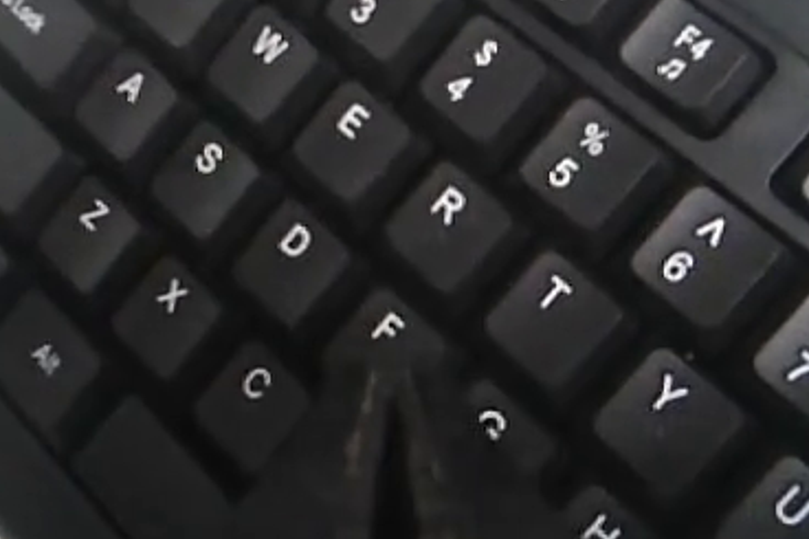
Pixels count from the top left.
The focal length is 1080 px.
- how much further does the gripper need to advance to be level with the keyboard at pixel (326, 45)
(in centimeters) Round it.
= 6
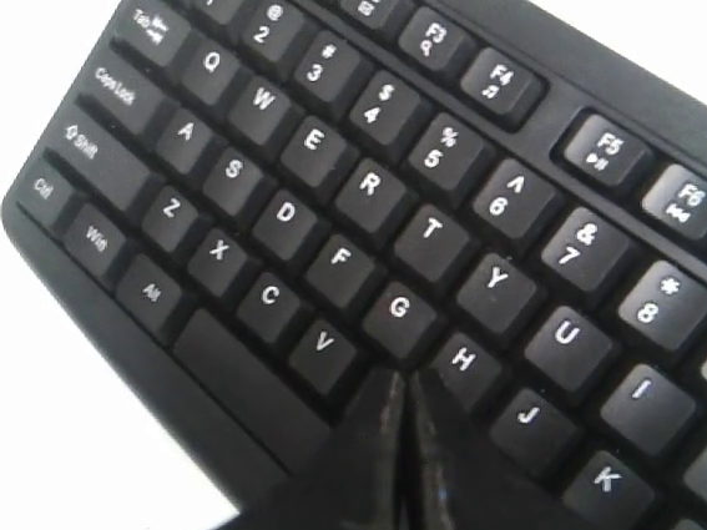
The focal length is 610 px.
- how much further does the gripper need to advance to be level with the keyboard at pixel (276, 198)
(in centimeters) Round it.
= 5
